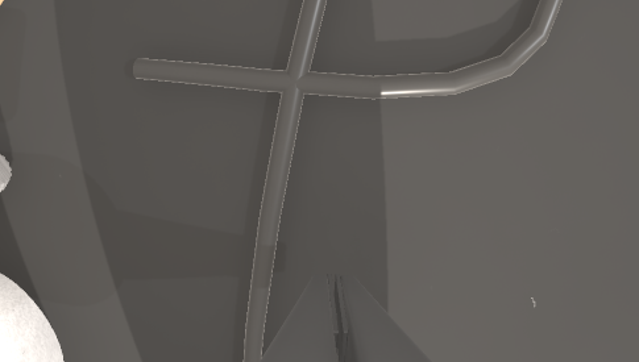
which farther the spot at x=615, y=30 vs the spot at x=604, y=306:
The spot at x=604, y=306
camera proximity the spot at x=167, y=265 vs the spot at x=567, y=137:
The spot at x=567, y=137
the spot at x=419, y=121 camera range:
130 millimetres
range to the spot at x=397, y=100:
129 millimetres
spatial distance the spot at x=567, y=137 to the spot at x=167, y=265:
145 millimetres
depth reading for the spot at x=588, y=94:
122 millimetres
